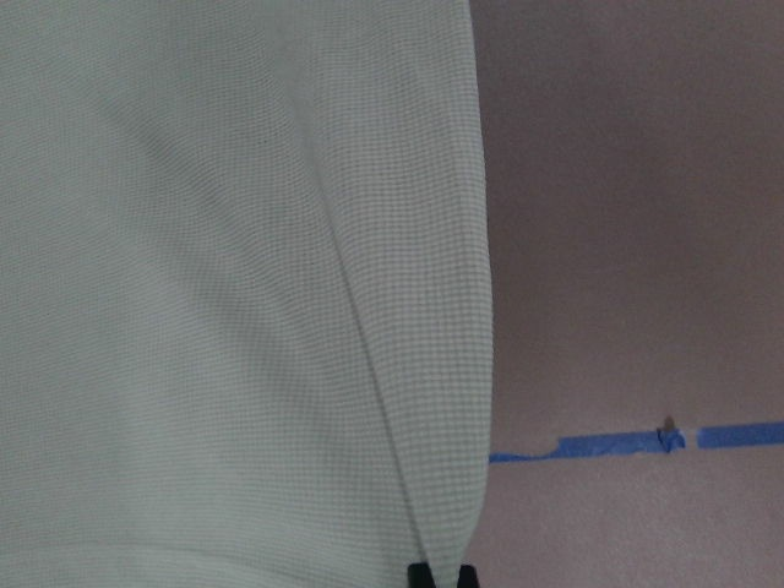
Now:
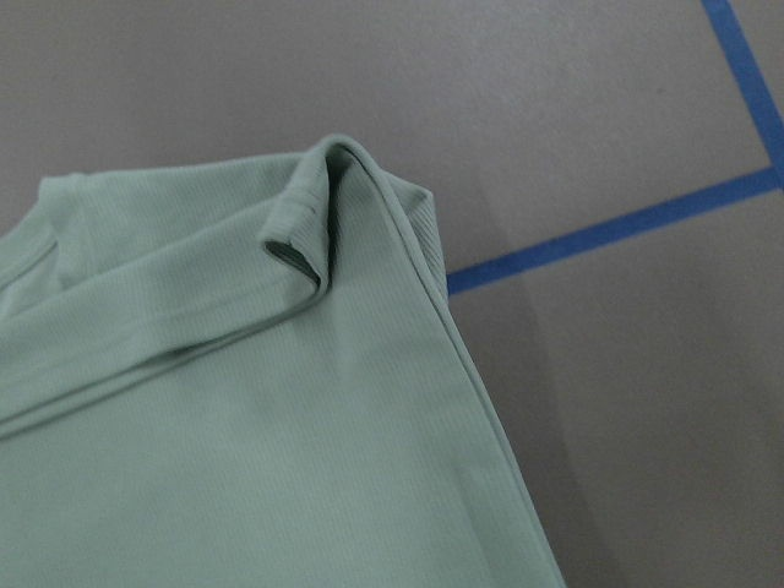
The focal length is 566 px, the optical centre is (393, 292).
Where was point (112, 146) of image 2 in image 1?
out of view
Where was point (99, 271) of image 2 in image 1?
out of view
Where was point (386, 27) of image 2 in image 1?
out of view
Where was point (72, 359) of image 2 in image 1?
out of view
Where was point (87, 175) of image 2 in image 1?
out of view
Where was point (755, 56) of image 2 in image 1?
out of view
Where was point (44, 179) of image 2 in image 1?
out of view
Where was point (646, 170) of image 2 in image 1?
out of view
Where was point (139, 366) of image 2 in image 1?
out of view
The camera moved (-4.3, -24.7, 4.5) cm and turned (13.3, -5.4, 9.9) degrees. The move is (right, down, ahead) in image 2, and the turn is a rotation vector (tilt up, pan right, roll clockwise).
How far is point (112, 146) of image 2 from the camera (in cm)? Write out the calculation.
Same point in image 1: out of view, so can't triangulate
Depth ≈ 30.6 cm
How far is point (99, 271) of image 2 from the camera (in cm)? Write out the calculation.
Same point in image 1: out of view, so can't triangulate
Depth ≈ 29.5 cm
